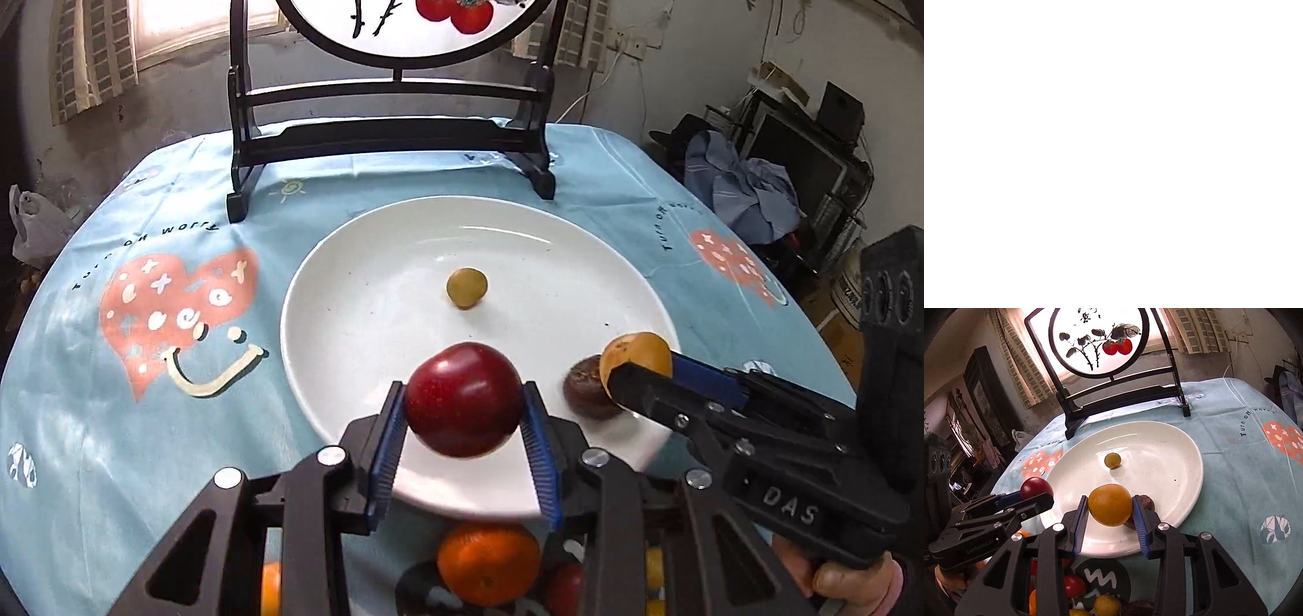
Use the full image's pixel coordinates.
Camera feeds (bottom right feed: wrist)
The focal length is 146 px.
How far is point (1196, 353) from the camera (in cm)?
48.6
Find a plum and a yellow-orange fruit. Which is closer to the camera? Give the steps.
Plum: pixel (1036, 487), depth ≈ 13.6 cm
Yellow-orange fruit: pixel (1110, 504), depth ≈ 10.5 cm
Comparison: 10.5 < 13.6
Answer: yellow-orange fruit
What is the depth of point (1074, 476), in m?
0.27
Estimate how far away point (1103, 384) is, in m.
0.37
